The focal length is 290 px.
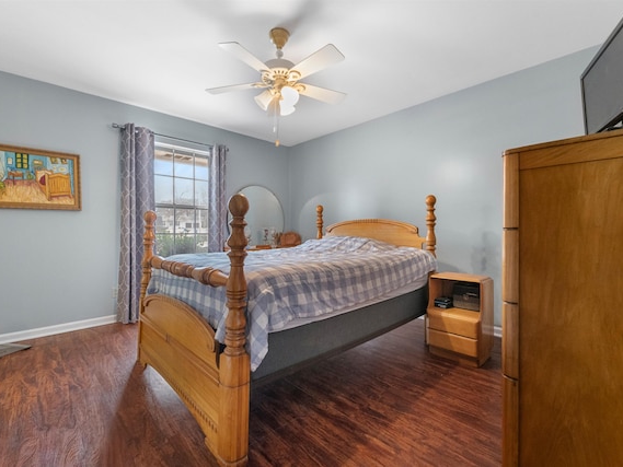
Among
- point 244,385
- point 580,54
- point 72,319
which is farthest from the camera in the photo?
point 72,319

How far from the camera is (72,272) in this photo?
3.07 m

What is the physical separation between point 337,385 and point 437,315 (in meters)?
1.15

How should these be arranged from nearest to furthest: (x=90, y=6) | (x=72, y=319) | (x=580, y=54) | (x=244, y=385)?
(x=244, y=385), (x=90, y=6), (x=580, y=54), (x=72, y=319)

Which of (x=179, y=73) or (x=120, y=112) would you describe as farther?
(x=120, y=112)

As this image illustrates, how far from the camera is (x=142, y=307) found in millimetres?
2214

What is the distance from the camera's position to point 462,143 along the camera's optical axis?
3288mm

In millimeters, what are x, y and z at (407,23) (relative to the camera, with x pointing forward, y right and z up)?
(2183, 712, 1569)

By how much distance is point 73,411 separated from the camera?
1678 mm

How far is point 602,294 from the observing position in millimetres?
829

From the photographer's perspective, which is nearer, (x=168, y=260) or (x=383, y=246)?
(x=168, y=260)

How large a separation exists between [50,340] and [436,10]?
439 cm

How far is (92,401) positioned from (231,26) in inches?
109

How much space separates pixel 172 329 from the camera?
70.3 inches

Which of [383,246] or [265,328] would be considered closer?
[265,328]

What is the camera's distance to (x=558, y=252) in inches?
35.5

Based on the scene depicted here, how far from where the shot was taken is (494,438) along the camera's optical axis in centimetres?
155

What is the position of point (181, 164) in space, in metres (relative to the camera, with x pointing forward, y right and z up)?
(3.98, -1.84, 0.97)

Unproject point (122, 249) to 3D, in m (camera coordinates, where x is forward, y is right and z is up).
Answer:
(3.35, -2.26, -0.19)

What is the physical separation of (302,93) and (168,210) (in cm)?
247

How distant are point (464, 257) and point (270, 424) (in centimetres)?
266

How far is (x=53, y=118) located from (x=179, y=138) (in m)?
1.30

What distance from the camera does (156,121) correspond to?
145 inches
